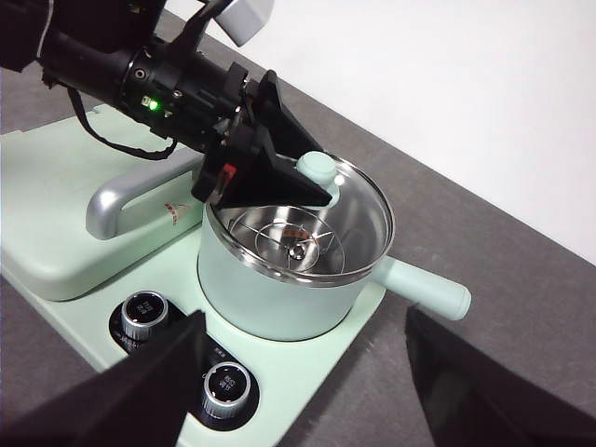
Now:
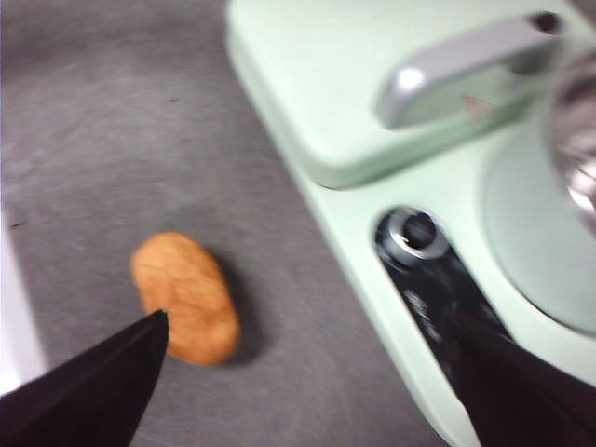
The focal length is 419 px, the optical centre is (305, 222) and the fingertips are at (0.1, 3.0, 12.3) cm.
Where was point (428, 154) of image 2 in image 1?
[153, 251]
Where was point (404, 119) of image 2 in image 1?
[115, 229]
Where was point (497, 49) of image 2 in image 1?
[170, 168]
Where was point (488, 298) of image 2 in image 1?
[216, 340]
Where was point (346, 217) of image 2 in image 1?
[82, 319]
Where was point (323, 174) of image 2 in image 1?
[52, 290]
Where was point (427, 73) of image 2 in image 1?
[117, 190]
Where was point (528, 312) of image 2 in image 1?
[245, 339]
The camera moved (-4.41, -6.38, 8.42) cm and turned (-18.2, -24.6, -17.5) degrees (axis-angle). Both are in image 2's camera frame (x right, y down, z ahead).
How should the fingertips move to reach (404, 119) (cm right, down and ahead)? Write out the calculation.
Same point in image 1: (115, 229)
Lens distortion: small
Corrected for the turn = (115, 229) rotated by (18.2, 24.6, 17.5) degrees = (327, 68)
Disparity in x = 327 − 404 = -77 px
Pixels from centre = 327 − 305 = 22 px
Depth = (focal length × move right − pixels from centre × move ahead) ÷ disparity = (419 × (-4.41) − 22 × 8.42) ÷ (-77) = (-1847.79 − 185.24) ÷ (-77) = -2033.03 ÷ (-77) = 26.4 cm
Right of the camera = (x − centre x) × depth ÷ focal length = (404 − 305) × 26.4 ÷ 419 = 6.2 cm
Down from the camera = (y − centre y) × depth ÷ focal length = (119 − 222) × 26.4 ÷ 419 = -6.5 cm
From the fingertips = (right, down, depth) − fingertips = (6.2, -6.5, 26.4) − (0.1, 3.0, 12.3) = (6.1, -9.5, 14.1) cm
Would closing now pinch that exact spot? no
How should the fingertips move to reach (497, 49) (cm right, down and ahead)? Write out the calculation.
Same point in image 1: (170, 168)
Lens distortion: small
Corrected for the turn = (170, 168) rotated by (18.2, 24.6, 17.5) degrees = (395, 13)
Disparity in x = 395 − 497 = -102 px
Pixels from centre = 395 − 305 = 90 px
Depth = (focal length × move right − pixels from centre × move ahead) ÷ disparity = (419 × (-4.41) − 90 × 8.42) ÷ (-102) = (-1847.79 − 757.8) ÷ (-102) = -2605.59 ÷ (-102) = 25.5 cm
Right of the camera = (x − centre x) × depth ÷ focal length = (497 − 305) × 25.5 ÷ 419 = 11.7 cm
Down from the camera = (y − centre y) × depth ÷ focal length = (49 − 222) × 25.5 ÷ 419 = -10.5 cm
From the fingertips = (right, down, depth) − fingertips = (11.7, -10.5, 25.5) − (0.1, 3.0, 12.3) = (11.6, -13.5, 13.2) cm
Would closing now pinch that exact spot? no
